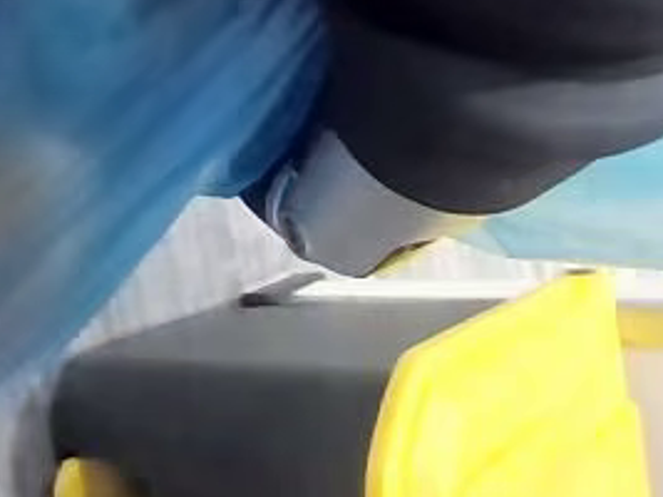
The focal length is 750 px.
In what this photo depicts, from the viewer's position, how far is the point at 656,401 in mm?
641

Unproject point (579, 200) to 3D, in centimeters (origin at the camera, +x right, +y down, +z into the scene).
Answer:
(3.5, -0.7, 11.1)

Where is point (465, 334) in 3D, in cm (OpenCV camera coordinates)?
(8.3, 5.2, 50.0)

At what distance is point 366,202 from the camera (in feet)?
0.293

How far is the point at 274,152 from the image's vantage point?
0.090 m

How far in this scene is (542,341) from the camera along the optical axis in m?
0.540

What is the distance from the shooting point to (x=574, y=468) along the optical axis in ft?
1.793

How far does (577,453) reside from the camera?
0.551 meters

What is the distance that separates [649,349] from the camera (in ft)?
2.084

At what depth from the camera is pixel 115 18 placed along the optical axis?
0.080 metres

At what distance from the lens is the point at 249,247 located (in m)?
0.897

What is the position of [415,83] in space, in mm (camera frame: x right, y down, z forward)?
(8, -15, 68)

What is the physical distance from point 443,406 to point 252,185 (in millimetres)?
370

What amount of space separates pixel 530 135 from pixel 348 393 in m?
0.412
